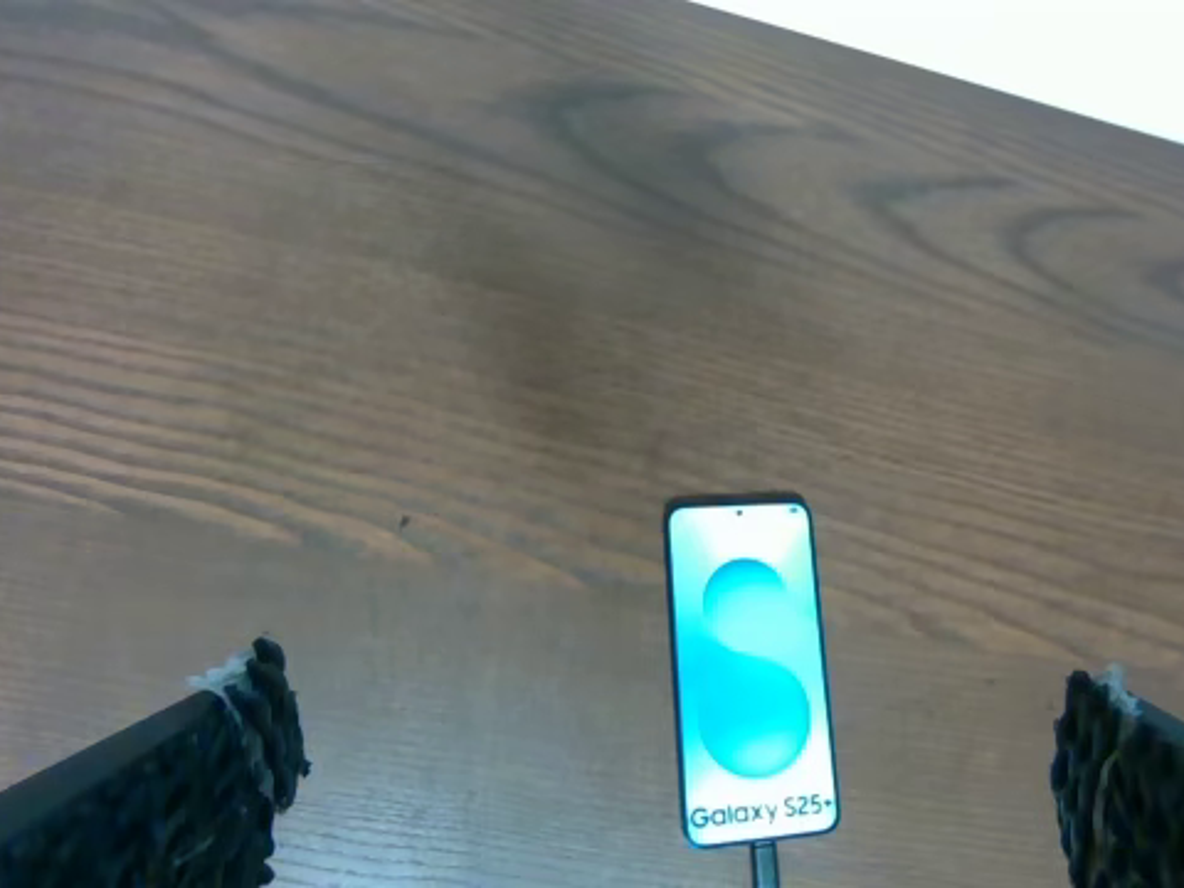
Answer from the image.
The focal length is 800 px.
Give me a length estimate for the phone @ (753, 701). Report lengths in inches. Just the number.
6

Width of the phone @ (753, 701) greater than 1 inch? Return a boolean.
True

